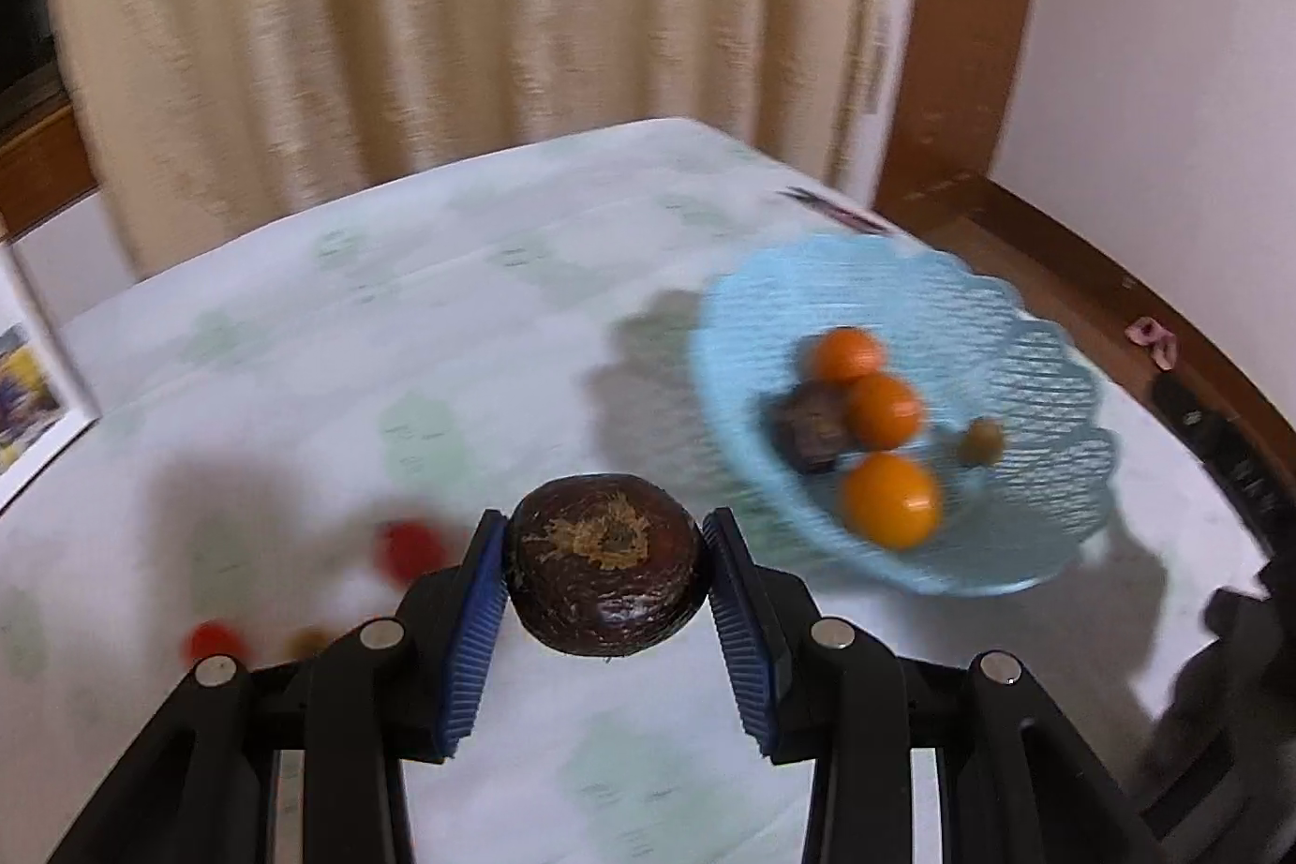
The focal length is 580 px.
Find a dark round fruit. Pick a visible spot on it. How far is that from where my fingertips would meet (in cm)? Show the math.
Where the fingertips would meet: at (606, 526), depth ≈ 13.1 cm
Dark round fruit: at (610, 572), depth ≈ 10.0 cm
Forward = object depth − fingertip depth = 10.0 − 13.1 = -3.1 cm
Right of the fingertips ≈ 0.1 cm
Down from the fingertips ≈ 0.0 cm
Distance = √(forward² + right² + down²) = √((-3.1)² + 0.1² + 0.0²) = 3.1 cm
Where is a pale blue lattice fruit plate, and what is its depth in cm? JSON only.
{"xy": [959, 335], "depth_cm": 28.5}
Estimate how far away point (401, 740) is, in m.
0.06
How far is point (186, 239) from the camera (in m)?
0.52
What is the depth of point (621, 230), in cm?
40.0
